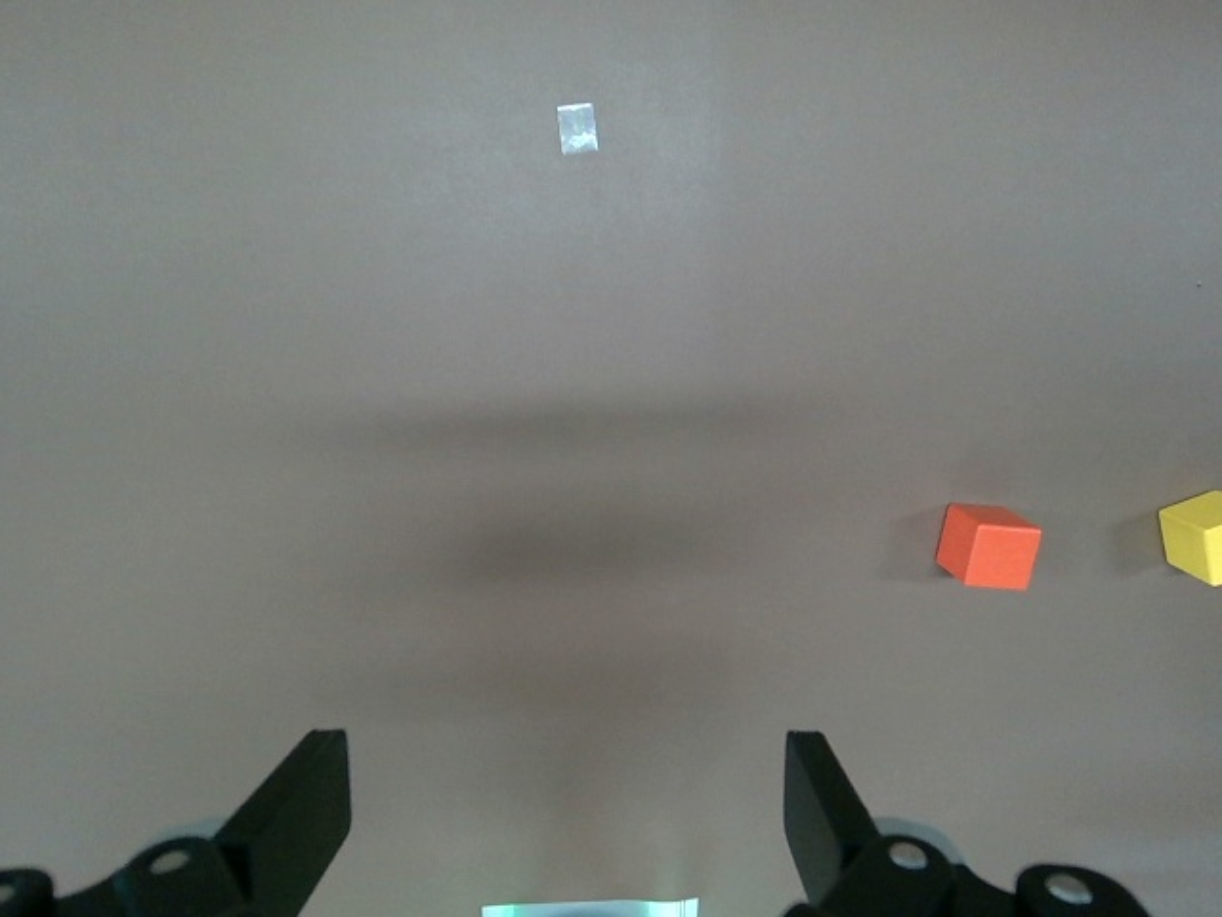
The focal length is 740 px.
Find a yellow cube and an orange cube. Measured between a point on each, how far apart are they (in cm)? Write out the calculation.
Yellow cube: at (1194, 535), depth ≈ 56.1 cm
Orange cube: at (988, 547), depth ≈ 53.7 cm
Difference in the image plane ≈ 17.1 cm
Depth difference = 56.1 - 53.7 = 2.4 cm
Straight-line distance = sqrt(difference in the image plane^2 + depth difference^2) = sqrt(17.1^2 + 2.4^2) = 17.3 cm
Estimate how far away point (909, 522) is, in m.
0.579
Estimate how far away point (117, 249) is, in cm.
49.1
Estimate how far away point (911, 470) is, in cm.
56.7
